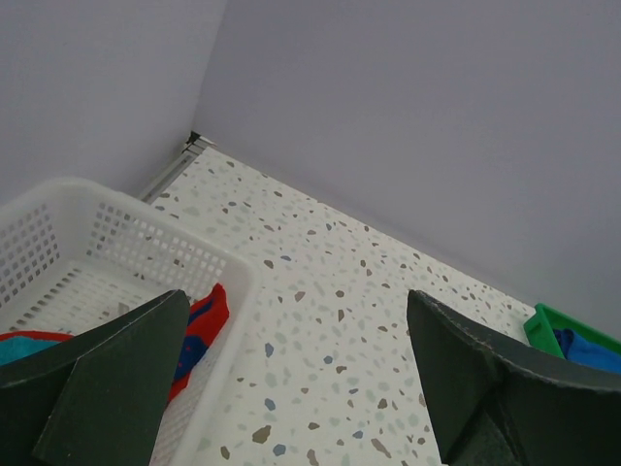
deeper of pixel (473, 400) and pixel (16, 203) - Pixel (16, 203)
range to pixel (522, 133) - 28.4 inches
estimated depth of pixel (210, 82) - 29.8 inches
